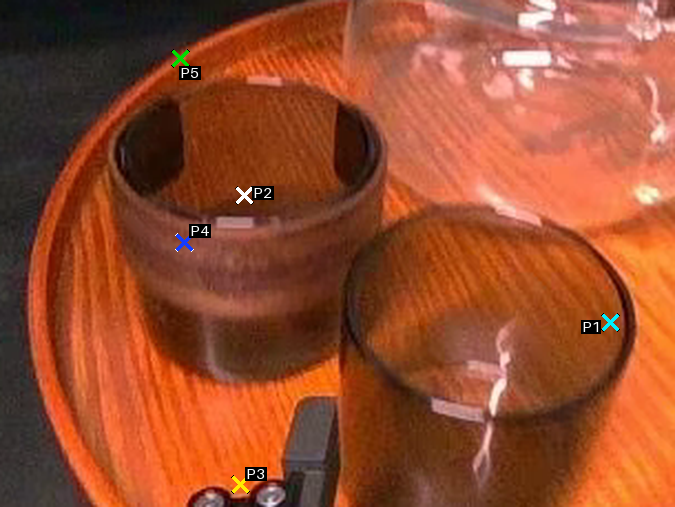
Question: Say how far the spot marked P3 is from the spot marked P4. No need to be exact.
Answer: Roughly 0.06 m.

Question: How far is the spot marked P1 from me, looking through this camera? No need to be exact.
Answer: Somewhere near 0.20 m.

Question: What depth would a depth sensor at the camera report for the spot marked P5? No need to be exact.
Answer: It's roughly 0.36 m from the lens.

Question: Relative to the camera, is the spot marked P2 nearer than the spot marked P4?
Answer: Nope.

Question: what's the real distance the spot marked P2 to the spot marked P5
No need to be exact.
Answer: Best guess: 0.10 m.

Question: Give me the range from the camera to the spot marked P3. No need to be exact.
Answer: It's about 0.23 m away.

